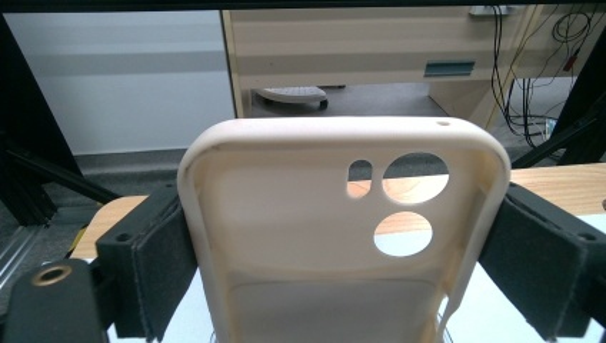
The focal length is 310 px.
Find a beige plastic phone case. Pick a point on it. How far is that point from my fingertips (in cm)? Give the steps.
Where the fingertips would meet: pixel (332, 188), depth: about 11.2 cm
Beige plastic phone case: pixel (303, 283), depth: about 9.3 cm
Ahead = object depth - fingertip depth = 9.3 - 11.2 = -1.9 cm
Right of the fingertips: about -1.0 cm
Down from the fingertips: about 2.7 cm
Distance = sqrt(ahead^2 + right^2 + down^2) = sqrt((-1.9)^2 + (-1.0)^2 + 2.7^2) = 3.4 cm
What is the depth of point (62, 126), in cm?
125.0
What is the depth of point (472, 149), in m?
0.072
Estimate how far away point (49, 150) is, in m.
1.017
